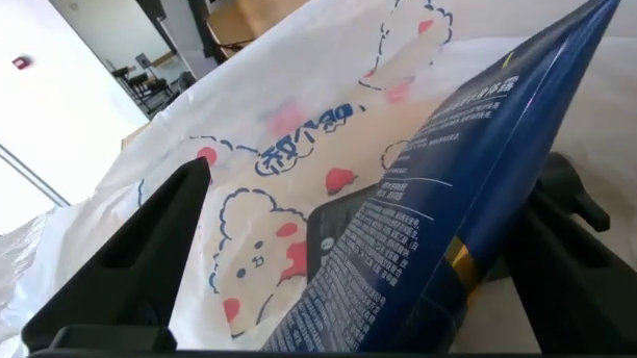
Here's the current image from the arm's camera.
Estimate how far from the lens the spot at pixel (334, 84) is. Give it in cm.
It's about 18.7 cm away.

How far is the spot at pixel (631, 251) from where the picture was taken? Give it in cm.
Roughly 13.7 cm from the viewpoint.

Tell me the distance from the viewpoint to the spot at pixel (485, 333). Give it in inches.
The depth is 5.4 in.

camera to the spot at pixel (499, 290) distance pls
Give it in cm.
Somewhere near 14.6 cm.

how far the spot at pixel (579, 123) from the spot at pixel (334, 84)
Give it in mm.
Approximately 118 mm.

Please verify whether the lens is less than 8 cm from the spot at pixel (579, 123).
No.

